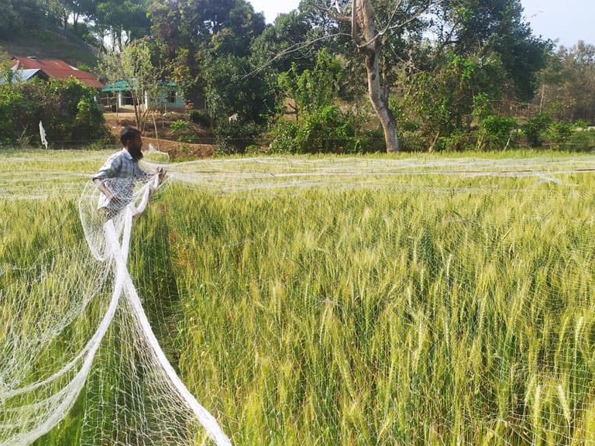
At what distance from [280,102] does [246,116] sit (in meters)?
4.91

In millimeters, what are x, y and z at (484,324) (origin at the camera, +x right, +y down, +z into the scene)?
(680, 369, 1810)

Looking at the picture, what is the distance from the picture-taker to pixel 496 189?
4522 millimetres

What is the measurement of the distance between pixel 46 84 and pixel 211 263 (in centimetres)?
2112

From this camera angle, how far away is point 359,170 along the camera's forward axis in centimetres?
615

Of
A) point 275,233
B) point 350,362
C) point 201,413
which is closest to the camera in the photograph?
point 201,413

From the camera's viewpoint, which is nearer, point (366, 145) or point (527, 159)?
point (527, 159)

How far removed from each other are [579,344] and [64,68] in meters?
48.0

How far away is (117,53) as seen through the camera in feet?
81.2

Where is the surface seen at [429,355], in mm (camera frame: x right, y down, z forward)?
(440, 445, 1653)

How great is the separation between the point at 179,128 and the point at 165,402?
889 inches

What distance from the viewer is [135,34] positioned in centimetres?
5042

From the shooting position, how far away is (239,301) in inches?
83.1

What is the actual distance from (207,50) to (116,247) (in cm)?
2436

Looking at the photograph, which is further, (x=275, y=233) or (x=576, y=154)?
(x=576, y=154)

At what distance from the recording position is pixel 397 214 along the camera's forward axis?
3.15 metres

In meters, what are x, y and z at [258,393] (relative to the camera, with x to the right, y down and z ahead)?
(-0.12, 0.53, 1.50)

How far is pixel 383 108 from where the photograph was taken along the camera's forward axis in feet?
42.6

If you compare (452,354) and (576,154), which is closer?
(452,354)

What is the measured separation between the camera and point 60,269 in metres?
2.36

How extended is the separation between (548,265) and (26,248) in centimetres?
270

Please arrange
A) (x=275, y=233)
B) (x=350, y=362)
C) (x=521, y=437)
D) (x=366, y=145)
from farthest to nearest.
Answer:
(x=366, y=145)
(x=275, y=233)
(x=350, y=362)
(x=521, y=437)

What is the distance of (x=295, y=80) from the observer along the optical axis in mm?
16516
